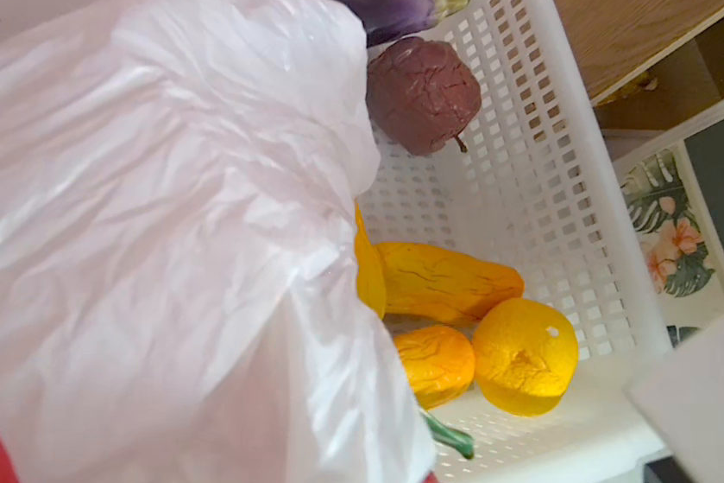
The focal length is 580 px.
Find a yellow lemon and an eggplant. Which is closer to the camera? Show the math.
Yellow lemon: at (525, 342), depth ≈ 32.9 cm
Eggplant: at (410, 11), depth ≈ 41.2 cm
Compare the depths: 32.9 < 41.2
Answer: yellow lemon
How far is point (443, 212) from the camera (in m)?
0.44
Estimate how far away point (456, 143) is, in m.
0.44
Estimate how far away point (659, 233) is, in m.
0.48
